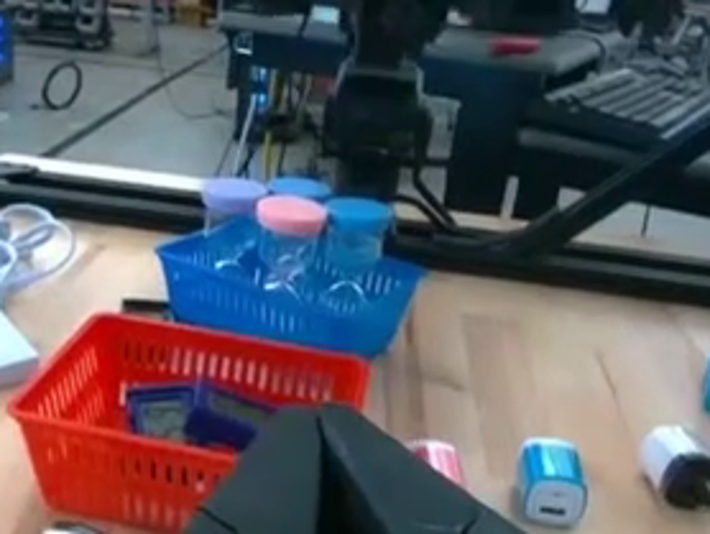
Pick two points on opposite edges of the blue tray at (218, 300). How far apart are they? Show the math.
True span: about 15.7 cm
Edges: (166, 279), (404, 311)
Apparent span = sqrt((404 - 166)^2 + (311 - 279)^2) = 240 px
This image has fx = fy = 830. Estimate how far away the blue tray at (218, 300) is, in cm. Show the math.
Distance = focal length * true span / apparent span = 830 * 15.7 / 240 = 54.3 cm
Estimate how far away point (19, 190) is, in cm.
76.9
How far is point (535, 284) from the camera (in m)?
0.709
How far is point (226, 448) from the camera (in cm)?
39.2
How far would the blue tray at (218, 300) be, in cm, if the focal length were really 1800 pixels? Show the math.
Distance = focal length * true span / apparent span = 1800 * 15.7 / 240 = 117.8 cm
